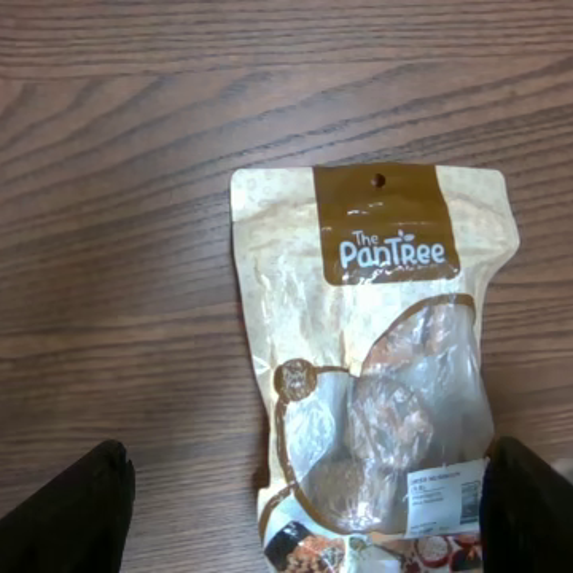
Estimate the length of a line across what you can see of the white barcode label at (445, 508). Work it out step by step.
Real span ≈ 3.7 cm
Opposite edges: (445, 467), (445, 534)
Span in pixels = 534 - 467 = 67 px
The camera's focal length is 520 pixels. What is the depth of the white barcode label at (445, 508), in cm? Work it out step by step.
Depth = focal length * real span / span in pixels = 520 * 3.7 / 67 = 28.7 cm
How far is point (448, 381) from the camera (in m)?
0.27
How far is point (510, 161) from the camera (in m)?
0.29
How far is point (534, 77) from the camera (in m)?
0.29
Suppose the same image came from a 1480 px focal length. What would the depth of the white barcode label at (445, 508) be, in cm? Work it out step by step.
Depth = focal length * real span / span in pixels = 1480 * 3.7 / 67 = 81.7 cm
